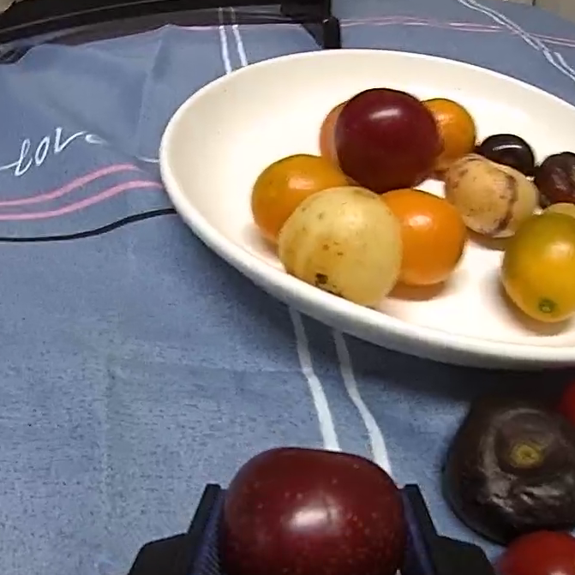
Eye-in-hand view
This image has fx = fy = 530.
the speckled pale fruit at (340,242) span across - 3.7 cm
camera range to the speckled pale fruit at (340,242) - 15.1 cm
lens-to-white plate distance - 26.0 cm
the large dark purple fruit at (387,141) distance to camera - 17.1 cm
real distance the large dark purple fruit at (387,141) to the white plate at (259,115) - 11.8 cm
